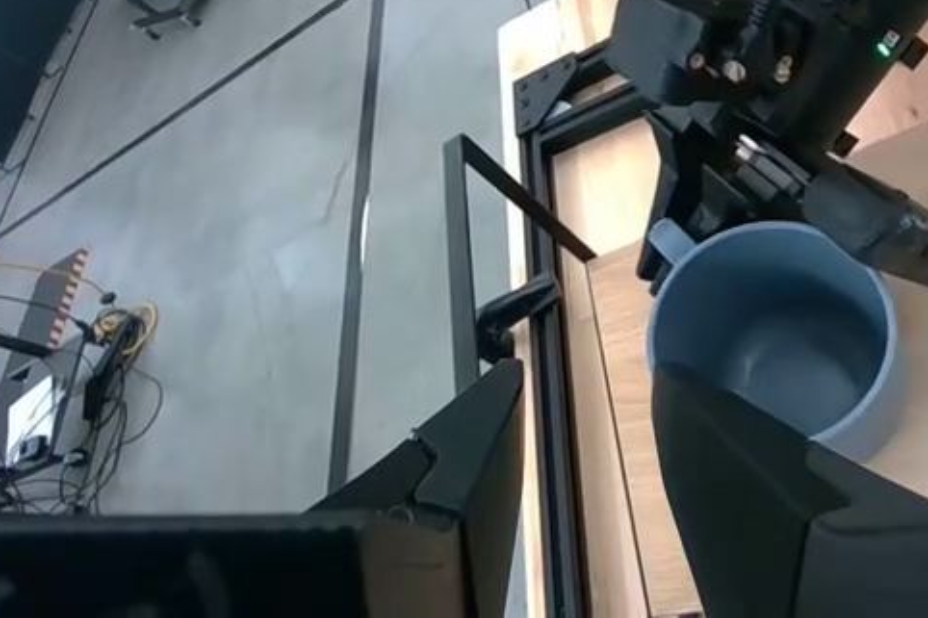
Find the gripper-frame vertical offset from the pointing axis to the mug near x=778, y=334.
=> Down 2.7 in
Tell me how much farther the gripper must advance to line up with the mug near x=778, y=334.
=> 6.6 in
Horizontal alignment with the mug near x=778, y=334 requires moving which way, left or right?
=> Right
